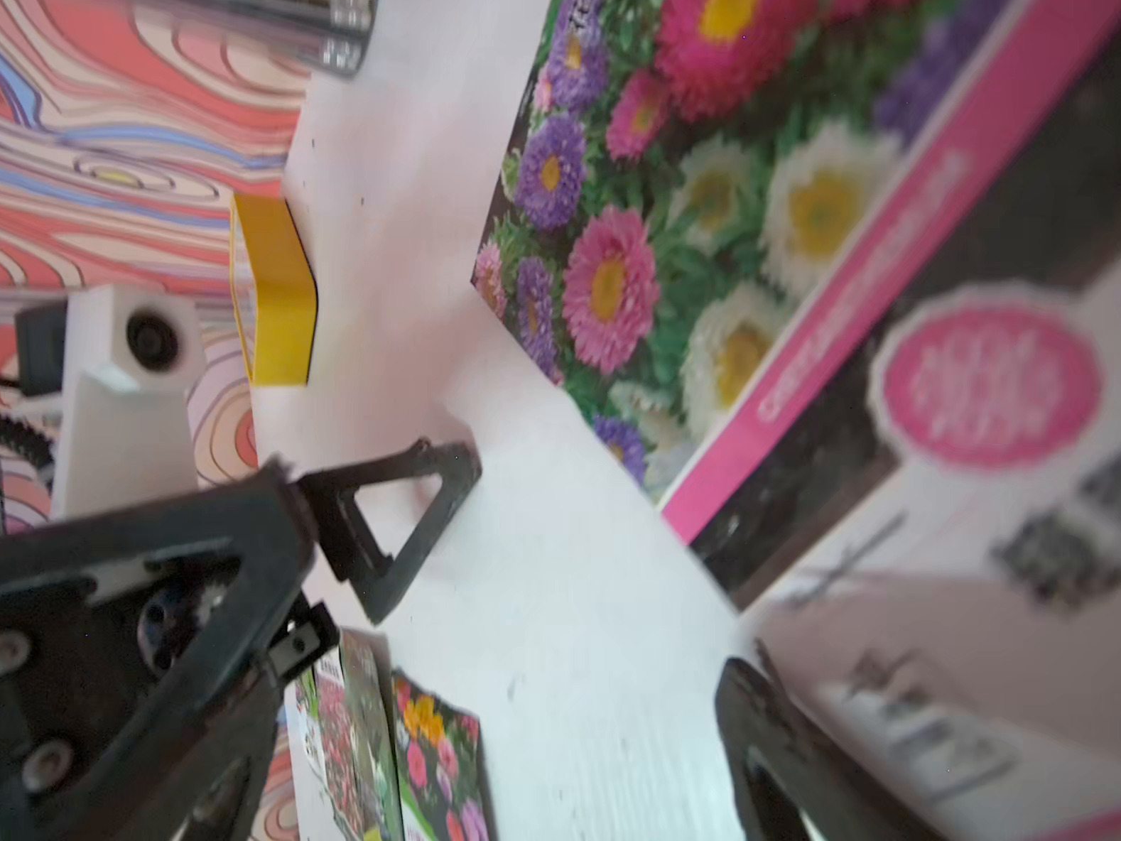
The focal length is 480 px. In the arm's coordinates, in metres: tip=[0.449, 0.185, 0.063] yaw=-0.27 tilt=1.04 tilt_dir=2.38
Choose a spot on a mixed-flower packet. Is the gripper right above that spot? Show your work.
Mixed-flower packet: at (724, 117)
Spot straight below the gripper: (662, 622)
Error right in the picture ~ 0.016 m
Error up in the picture ~ 0.109 m
Picture right, in the arm's axes = (cos(yaw), sin(yaw)) = (cos(-0.27), sin(-0.27)) = (0.964, -0.267)
Picture up, in the arm's axes = (-sin(yaw), cos(yaw)) = (0.267, 0.964)
Move = error right * picture right + error up * picture up = 0.016 * (0.964, -0.267) + 0.109 * (0.267, 0.964) = (0.045, 0.101) m
Goal = tip + move = (0.449, 0.185) + (0.045, 0.101) = (0.494, 0.286) m
Distance to move = sqrt(0.045**2 + 0.101**2) = 0.111 m
Lined up (within 0.02 m)? 0.111 >= 0.02, so no
